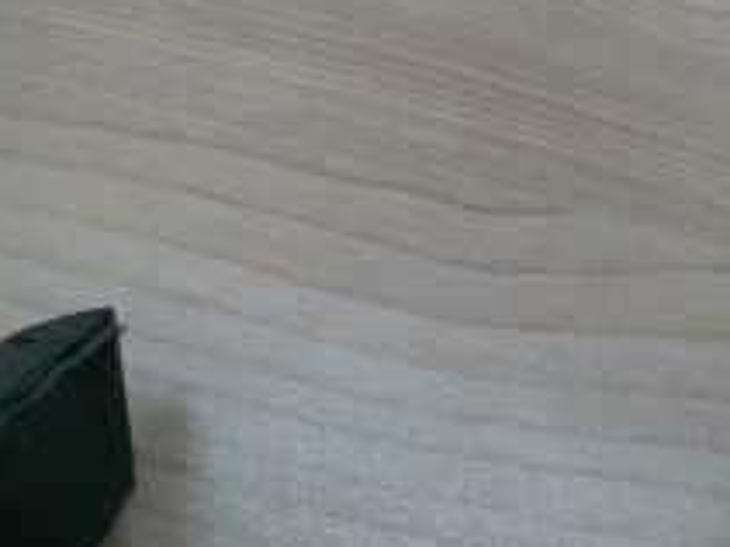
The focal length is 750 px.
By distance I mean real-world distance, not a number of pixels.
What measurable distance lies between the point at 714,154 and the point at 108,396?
94 mm

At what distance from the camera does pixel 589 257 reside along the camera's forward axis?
0.108 metres

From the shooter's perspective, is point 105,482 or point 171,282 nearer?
point 105,482

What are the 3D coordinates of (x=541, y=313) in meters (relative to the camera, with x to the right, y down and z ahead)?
(0.025, 0.006, 0.104)

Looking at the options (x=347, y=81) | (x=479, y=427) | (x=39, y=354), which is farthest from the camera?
(x=347, y=81)

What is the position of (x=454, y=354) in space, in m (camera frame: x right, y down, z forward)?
(0.013, 0.011, 0.102)

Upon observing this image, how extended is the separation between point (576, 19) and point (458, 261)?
5.3 centimetres

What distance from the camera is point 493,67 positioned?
12.6 centimetres

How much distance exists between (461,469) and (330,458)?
0.017 m

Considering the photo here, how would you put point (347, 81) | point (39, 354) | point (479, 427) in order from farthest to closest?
point (347, 81) → point (479, 427) → point (39, 354)

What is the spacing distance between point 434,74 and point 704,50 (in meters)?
0.046

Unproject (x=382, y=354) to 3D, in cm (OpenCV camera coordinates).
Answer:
(0.3, 1.1, 10.3)

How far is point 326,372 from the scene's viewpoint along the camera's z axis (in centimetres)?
10.2

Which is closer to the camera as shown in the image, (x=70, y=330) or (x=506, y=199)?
(x=70, y=330)

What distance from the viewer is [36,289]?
0.112 meters

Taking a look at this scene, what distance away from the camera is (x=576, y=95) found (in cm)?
12.2

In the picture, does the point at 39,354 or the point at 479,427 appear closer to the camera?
the point at 39,354

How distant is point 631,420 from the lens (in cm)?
9.6

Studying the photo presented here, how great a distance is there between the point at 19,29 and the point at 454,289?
0.091 meters

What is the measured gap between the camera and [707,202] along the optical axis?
11.1 centimetres

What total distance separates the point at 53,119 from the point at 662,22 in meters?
0.104

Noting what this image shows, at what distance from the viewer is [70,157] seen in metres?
0.123

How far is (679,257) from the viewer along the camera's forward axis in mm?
107
